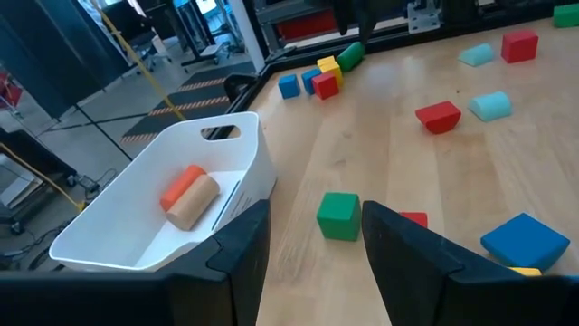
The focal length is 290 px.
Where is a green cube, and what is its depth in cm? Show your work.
Location: (339, 215)
Opposite edges: (337, 239), (340, 192)
Size in pixels = √((340 − 337)² + (239 − 192)²) = 47 px
Real size ≈ 4.1 cm
Depth = focal length × real size ÷ size in pixels = 290 × 4.1 ÷ 47 = 25.3 cm
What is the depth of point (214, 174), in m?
0.391
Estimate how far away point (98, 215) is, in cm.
27.9
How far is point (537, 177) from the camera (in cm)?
24.4
